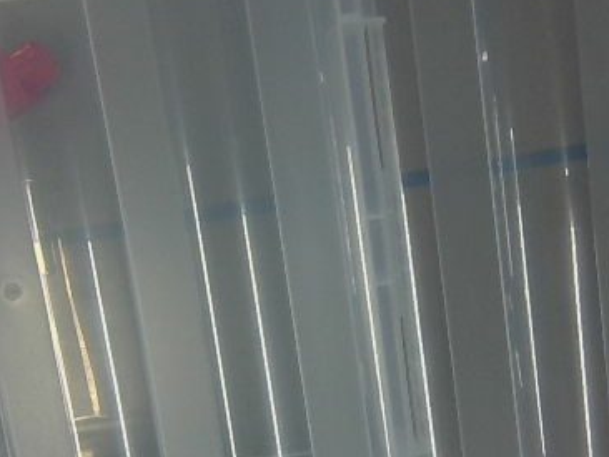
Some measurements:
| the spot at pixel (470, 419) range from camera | 50 centimeters |
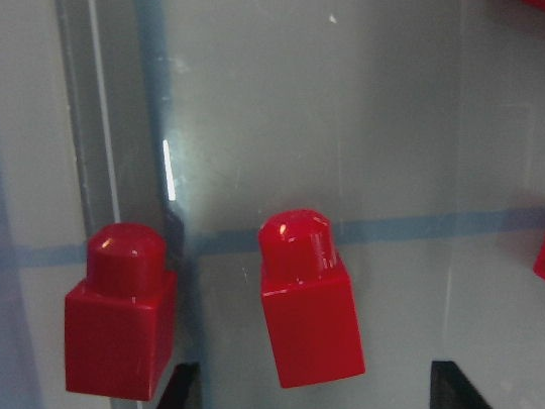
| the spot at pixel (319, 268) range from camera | 16 centimeters |
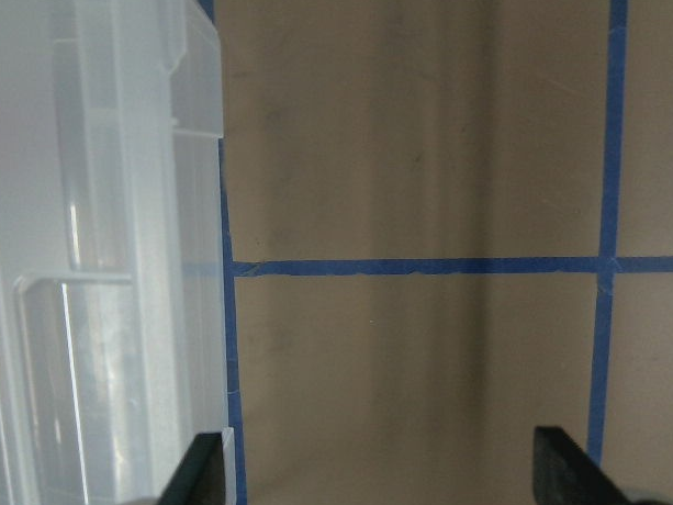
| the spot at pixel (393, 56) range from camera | 30 centimeters |
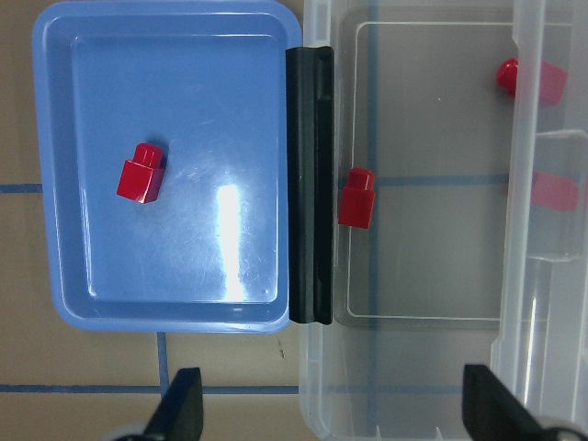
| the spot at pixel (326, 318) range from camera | 28 centimeters |
